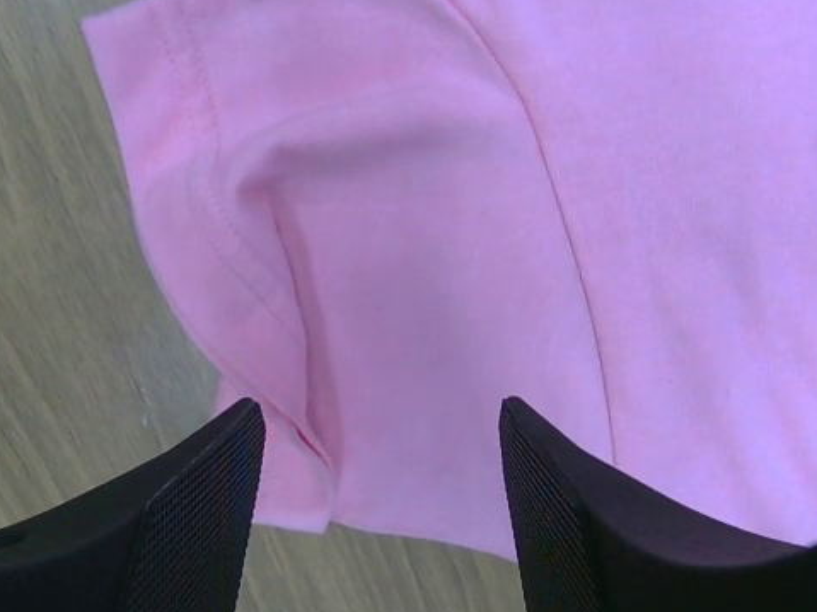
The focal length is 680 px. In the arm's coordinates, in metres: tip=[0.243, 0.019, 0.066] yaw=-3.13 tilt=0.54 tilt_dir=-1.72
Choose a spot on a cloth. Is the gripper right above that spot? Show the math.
Cloth: at (606, 167)
Going straight down, the gripper lands at: (369, 336)
Offset right in the picture ≈ 0.065 m
Offset up in the picture ≈ 0.046 m
Picture right, in the arm's axes = (cos(yaw), sin(yaw)) = (cos(-3.13), sin(-3.13)) = (-1.000, -0.012)
Picture up, in the arm's axes = (-sin(yaw), cos(yaw)) = (0.012, -1.000)
Move = offset right * picture right + offset up * picture up = 0.065 * (-1.000, -0.012) + 0.046 * (0.012, -1.000) = (-0.064, -0.047) m
Goal = tip + move = (0.243, 0.019) + (-0.064, -0.047) = (0.179, -0.028) m
Distance to move = sqrt((-0.064)^2 + (-0.047)^2) = 0.079 m
Lined up (within 0.02 m)? 0.079 >= 0.02, so no
